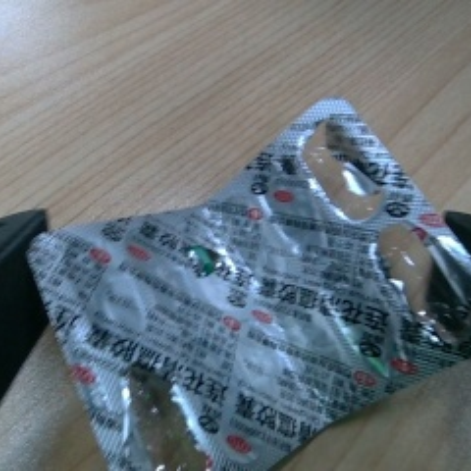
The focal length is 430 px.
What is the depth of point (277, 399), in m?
0.086
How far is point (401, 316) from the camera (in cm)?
8.1
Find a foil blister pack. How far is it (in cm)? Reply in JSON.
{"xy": [258, 309], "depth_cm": 9.7}
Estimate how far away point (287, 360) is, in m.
0.092
